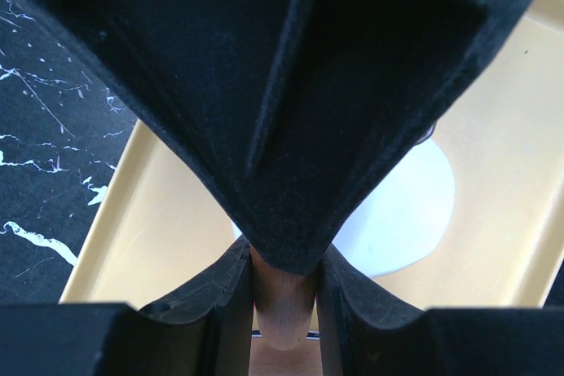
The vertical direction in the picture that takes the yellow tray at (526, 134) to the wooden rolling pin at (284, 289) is down.
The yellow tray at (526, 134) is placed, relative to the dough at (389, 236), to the right in this shot.
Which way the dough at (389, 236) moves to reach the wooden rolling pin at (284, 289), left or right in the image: left.
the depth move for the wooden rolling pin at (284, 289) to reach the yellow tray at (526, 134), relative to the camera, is farther
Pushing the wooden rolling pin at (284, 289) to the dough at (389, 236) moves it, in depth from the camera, farther
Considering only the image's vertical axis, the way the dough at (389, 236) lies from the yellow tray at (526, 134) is down.
